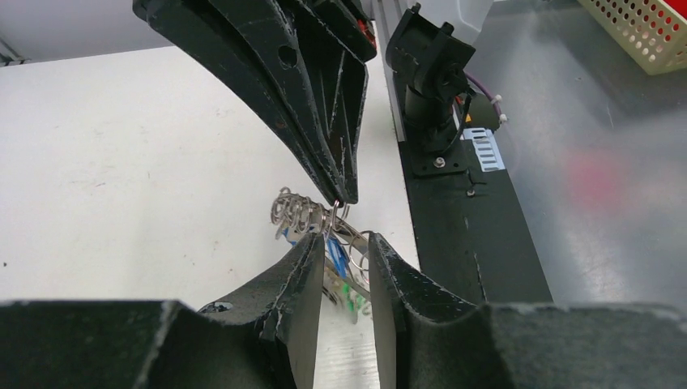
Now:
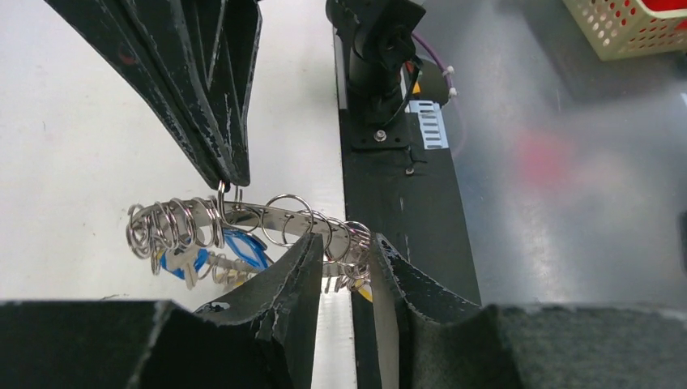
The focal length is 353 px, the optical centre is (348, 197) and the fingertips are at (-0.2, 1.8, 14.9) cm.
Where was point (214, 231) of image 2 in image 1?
[322, 231]
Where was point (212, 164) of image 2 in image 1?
[331, 189]
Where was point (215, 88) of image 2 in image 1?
[333, 136]
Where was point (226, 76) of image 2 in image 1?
[342, 125]
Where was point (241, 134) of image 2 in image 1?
[352, 165]
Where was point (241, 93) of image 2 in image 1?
[352, 135]
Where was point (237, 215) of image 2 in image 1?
[339, 228]
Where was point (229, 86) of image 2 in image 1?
[344, 131]
